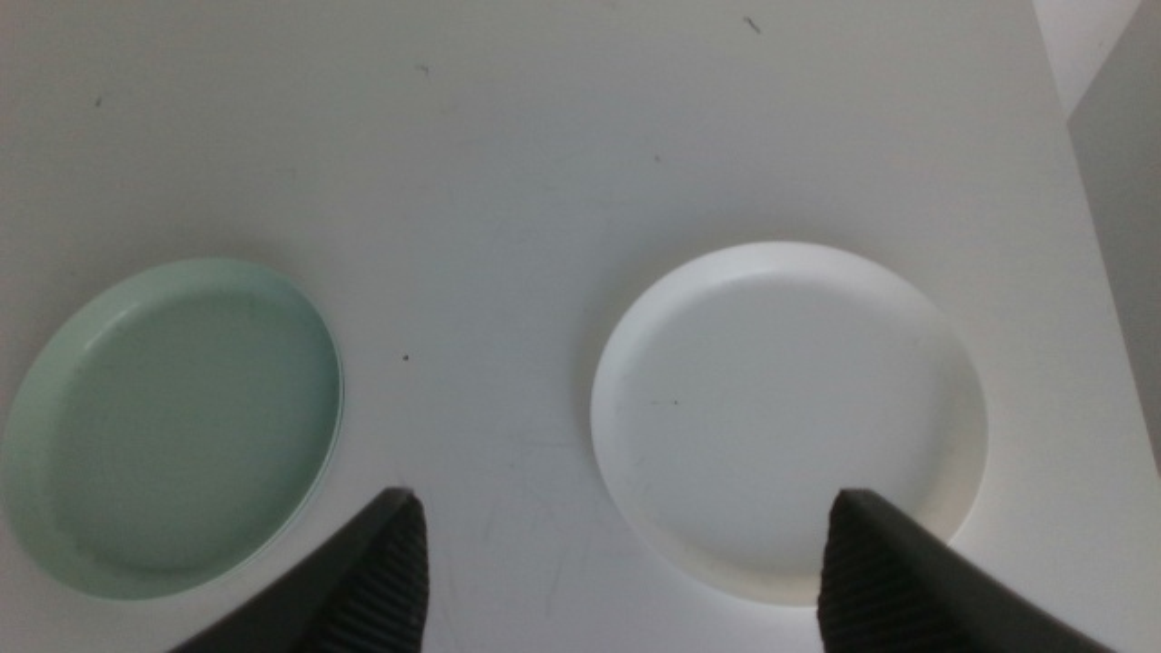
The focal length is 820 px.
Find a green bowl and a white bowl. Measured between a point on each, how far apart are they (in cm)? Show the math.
Green bowl: at (173, 427), depth ~ 45.3 cm
White bowl: at (791, 418), depth ~ 41.5 cm
Offset in the image plane ~ 33.0 cm
Depth offset = 45.3 - 41.5 = 3.8 cm
Distance = sqrt(offset in the image plane**2 + depth offset**2) = sqrt(33.0**2 + 3.8**2) = 33.2 cm
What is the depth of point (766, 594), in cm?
38.1
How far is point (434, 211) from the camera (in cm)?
49.8
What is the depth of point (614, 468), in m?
0.408
